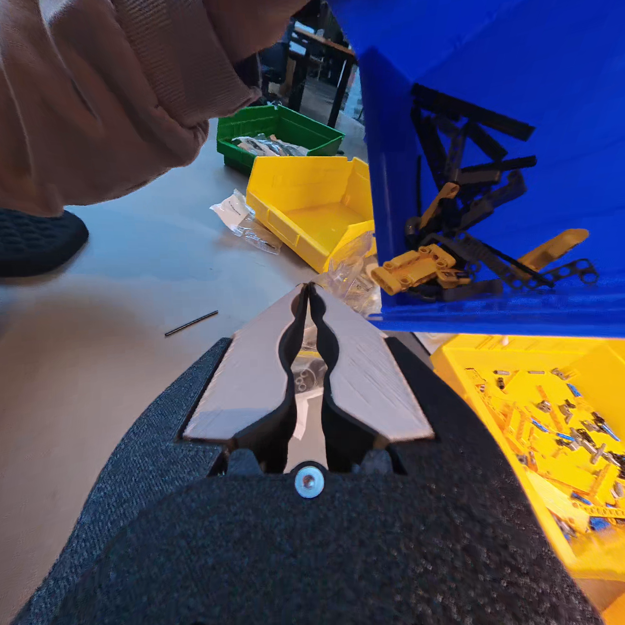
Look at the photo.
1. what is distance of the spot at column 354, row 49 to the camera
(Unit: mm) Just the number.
193
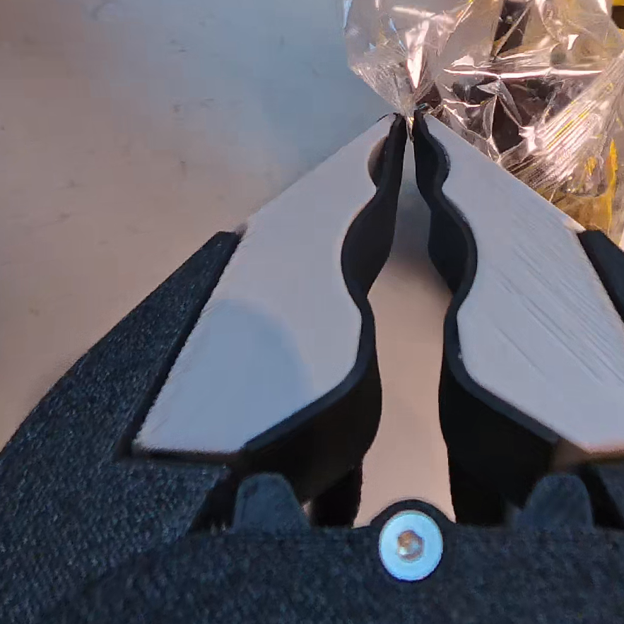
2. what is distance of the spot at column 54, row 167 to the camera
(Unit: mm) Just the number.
207
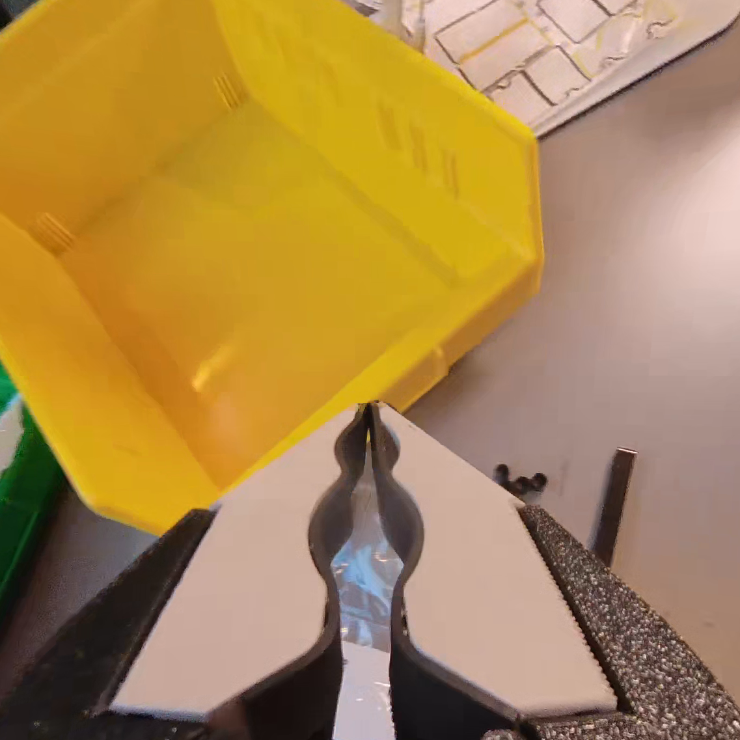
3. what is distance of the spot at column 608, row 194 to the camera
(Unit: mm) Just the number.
316
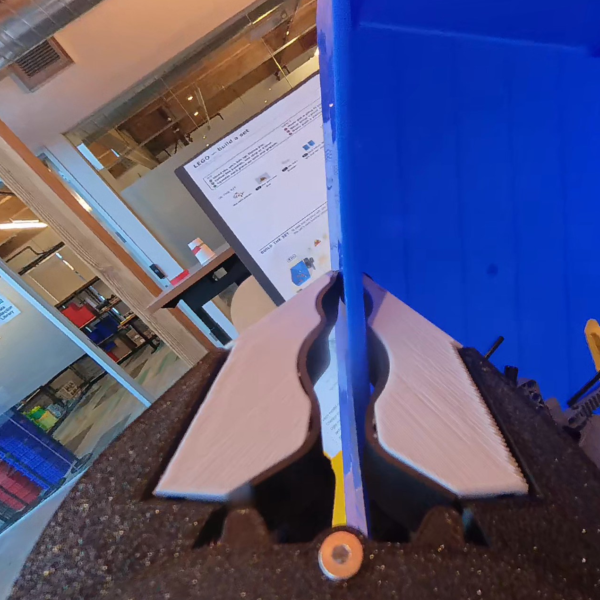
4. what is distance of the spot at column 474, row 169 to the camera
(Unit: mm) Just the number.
201
